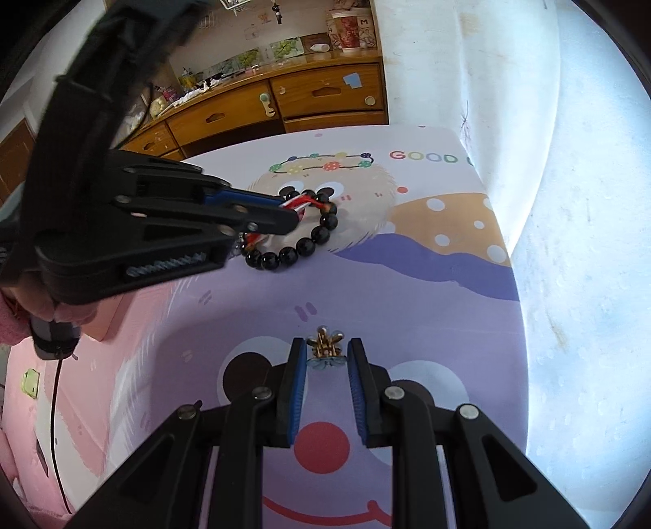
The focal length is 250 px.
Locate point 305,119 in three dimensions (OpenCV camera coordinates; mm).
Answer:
(-66, -517, 678)

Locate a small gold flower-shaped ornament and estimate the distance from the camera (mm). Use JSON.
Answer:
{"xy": [324, 345], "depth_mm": 120}

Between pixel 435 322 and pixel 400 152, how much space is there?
0.703 feet

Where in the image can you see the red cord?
[299,202]

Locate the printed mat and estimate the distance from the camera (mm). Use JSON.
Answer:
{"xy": [427, 261], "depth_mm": 175}

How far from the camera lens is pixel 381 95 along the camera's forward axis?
0.56 m

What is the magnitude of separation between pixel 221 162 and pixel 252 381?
34.2 centimetres

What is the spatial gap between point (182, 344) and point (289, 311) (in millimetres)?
97

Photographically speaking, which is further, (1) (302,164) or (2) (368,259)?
(1) (302,164)

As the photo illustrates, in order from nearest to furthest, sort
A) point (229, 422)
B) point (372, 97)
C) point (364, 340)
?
point (229, 422) → point (364, 340) → point (372, 97)

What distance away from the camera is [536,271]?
0.374 ft

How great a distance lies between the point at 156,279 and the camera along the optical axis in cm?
7.7

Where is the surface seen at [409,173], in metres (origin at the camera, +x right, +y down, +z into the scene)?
(0.088, -0.113, 0.235)

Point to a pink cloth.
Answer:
(25,366)

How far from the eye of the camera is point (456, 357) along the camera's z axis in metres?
0.13

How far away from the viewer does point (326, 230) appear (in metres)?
0.19

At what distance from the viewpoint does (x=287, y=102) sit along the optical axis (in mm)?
632

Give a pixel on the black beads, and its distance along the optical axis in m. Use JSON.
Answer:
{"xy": [313, 238], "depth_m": 0.195}

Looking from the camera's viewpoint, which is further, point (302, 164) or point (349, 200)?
point (302, 164)

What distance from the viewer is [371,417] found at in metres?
0.07

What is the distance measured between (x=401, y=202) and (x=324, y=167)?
10.9cm

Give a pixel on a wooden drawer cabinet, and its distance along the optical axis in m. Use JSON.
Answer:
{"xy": [285, 102], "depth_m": 0.631}

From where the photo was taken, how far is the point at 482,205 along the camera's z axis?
194 millimetres
